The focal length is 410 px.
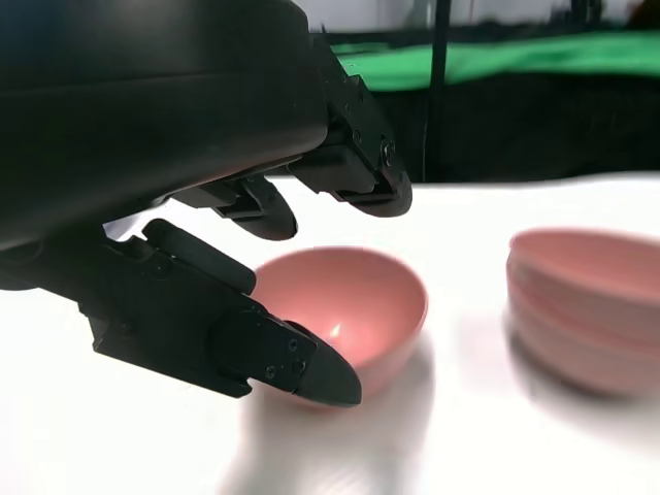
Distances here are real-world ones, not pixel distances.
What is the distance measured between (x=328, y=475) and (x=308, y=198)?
0.355 m

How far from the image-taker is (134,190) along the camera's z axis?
6.5cm

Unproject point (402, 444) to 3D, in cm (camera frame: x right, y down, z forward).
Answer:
(3.7, 10.9, 22.4)

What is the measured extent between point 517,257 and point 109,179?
9.51 inches

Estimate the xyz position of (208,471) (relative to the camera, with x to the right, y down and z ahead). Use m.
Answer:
(-0.069, 0.121, 0.219)

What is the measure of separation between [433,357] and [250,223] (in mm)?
182

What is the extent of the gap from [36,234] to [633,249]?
0.318 metres

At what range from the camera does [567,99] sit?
721 millimetres

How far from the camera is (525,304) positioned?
249 mm

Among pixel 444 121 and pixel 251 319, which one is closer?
pixel 251 319

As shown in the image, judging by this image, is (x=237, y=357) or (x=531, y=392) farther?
(x=531, y=392)

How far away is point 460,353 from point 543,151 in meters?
0.626

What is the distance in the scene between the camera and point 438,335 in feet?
0.974

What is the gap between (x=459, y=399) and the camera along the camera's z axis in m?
0.248

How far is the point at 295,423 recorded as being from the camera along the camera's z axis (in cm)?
24.2

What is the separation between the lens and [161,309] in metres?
0.088

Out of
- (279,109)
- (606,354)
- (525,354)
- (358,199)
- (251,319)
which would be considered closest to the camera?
(279,109)

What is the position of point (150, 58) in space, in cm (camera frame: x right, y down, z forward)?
(-2.9, -3.0, 6.3)

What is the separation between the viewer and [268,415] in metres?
0.248

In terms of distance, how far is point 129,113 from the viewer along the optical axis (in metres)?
0.061

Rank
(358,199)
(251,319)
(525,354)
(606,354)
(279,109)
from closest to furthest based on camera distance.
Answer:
(279,109) → (251,319) → (358,199) → (606,354) → (525,354)

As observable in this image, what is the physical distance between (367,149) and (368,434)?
17.3 centimetres

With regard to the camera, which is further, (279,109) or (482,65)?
(482,65)
